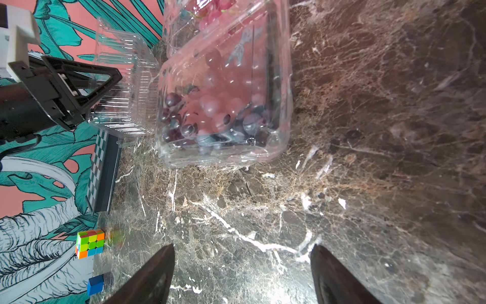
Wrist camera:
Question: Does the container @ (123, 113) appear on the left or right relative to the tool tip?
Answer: left

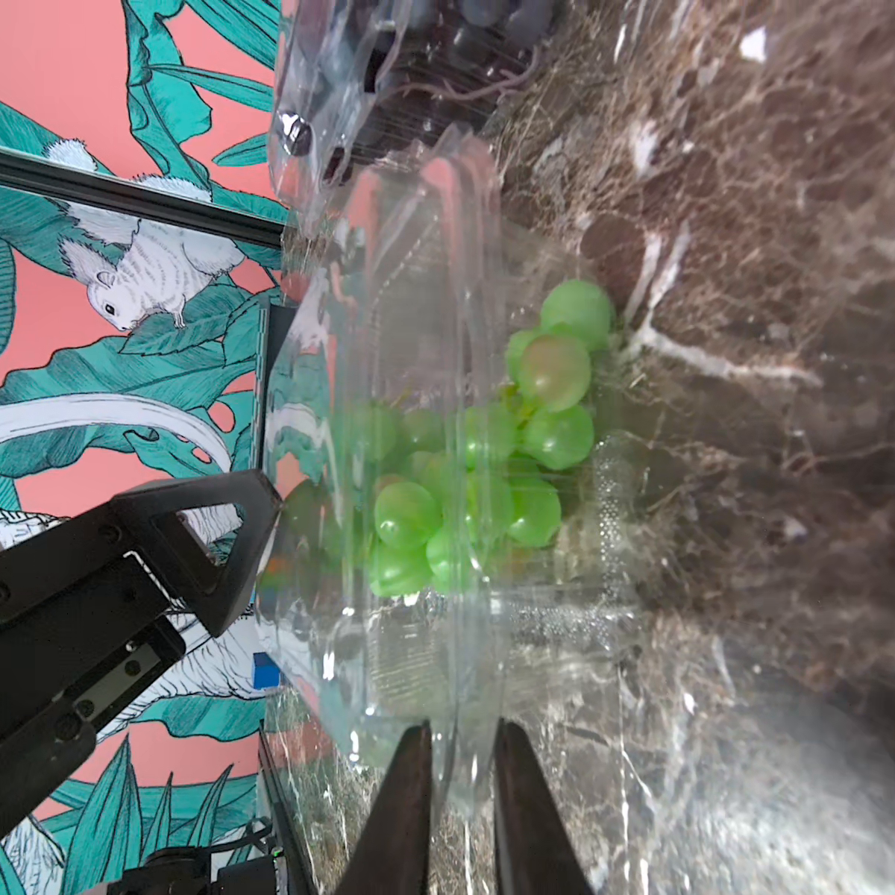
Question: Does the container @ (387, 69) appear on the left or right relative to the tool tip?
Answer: left

